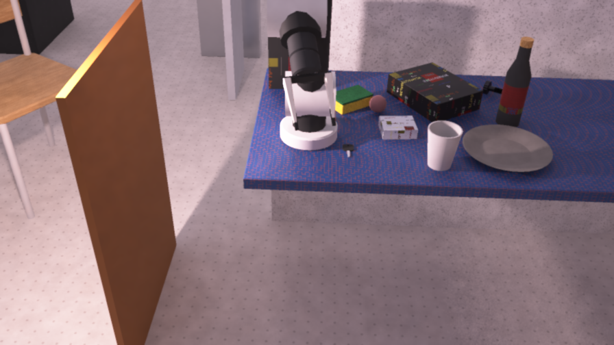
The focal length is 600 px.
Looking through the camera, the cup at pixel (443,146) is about 4.4 ft away.
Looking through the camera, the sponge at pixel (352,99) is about 5.2 ft away.
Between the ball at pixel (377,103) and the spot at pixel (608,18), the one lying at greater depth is the spot at pixel (608,18).
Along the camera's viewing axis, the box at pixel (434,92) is 5.2 ft out.
